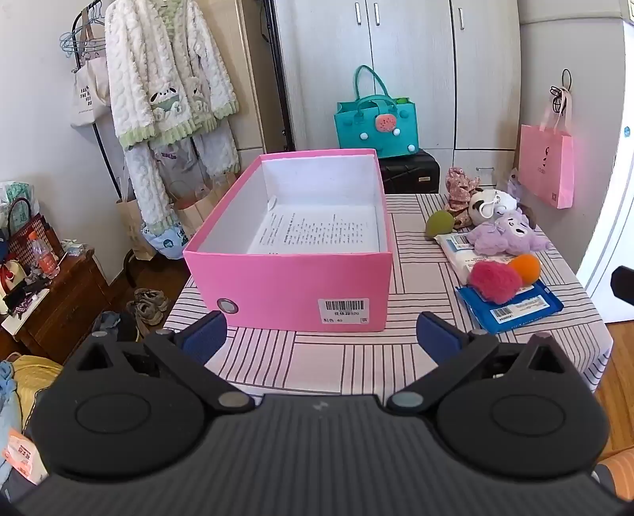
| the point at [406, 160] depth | 41.2 inches |
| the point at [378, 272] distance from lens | 10.1 inches |
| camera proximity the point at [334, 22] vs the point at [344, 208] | the point at [344, 208] |
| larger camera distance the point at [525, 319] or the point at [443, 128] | the point at [443, 128] |
